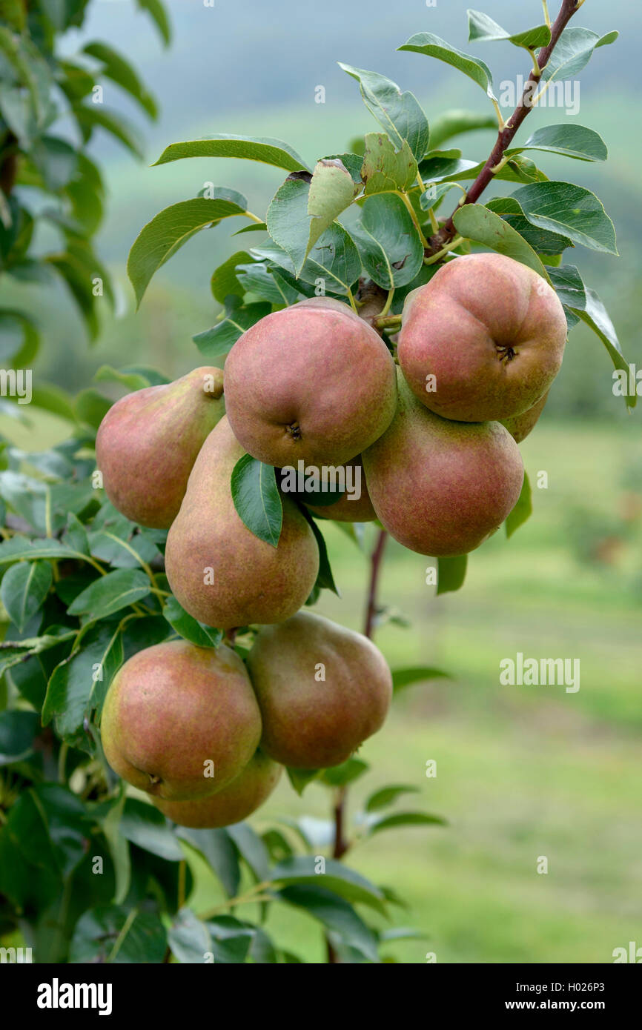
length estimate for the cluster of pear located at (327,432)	29.1 centimetres
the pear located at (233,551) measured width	6.9 centimetres
